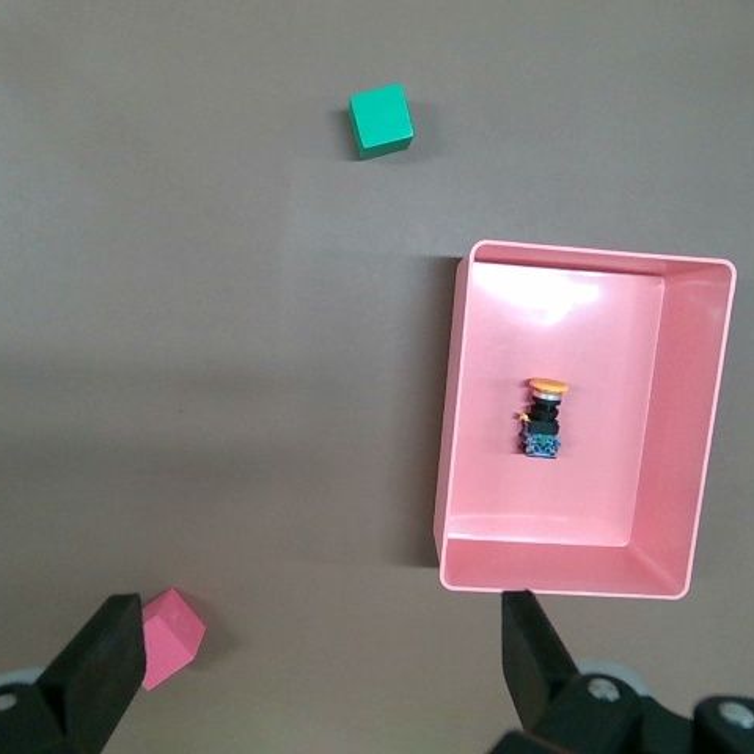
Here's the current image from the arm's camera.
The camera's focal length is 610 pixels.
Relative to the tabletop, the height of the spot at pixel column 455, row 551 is 2.3 centimetres.
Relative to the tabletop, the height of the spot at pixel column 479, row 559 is 3.5 centimetres.
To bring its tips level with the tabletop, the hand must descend 47.8 centimetres.
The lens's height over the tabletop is 63.2 centimetres.
